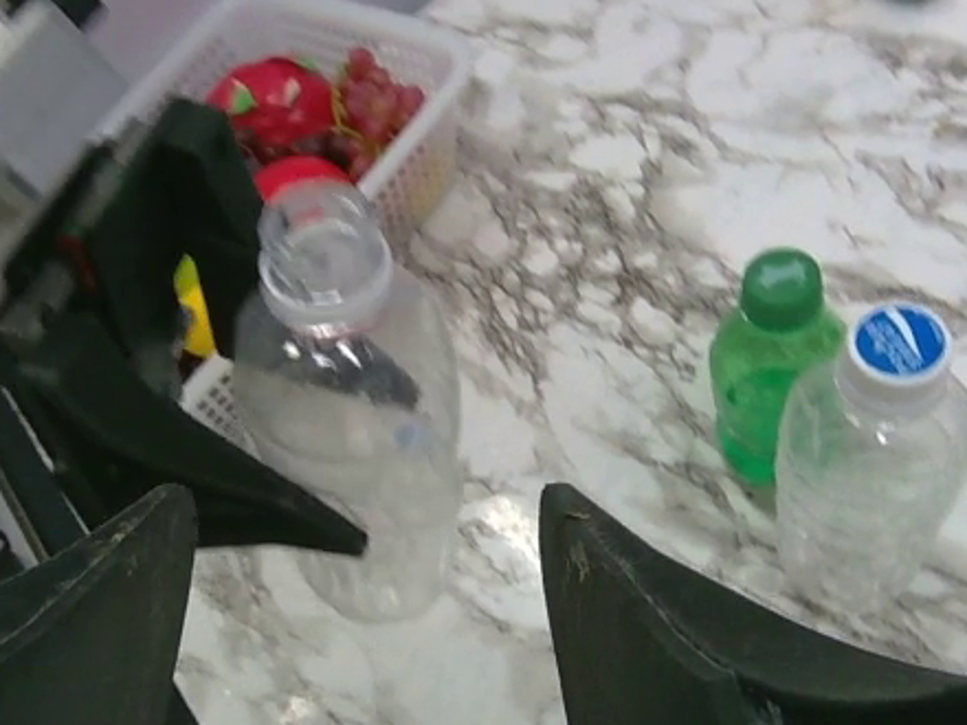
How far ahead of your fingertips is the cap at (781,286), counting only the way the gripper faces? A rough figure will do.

17 centimetres

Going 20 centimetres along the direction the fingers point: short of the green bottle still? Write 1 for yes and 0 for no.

0

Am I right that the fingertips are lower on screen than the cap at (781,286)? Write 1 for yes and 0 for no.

1

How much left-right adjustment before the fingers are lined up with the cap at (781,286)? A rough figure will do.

16 centimetres right

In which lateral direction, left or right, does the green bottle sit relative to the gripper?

right

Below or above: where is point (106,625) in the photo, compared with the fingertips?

below

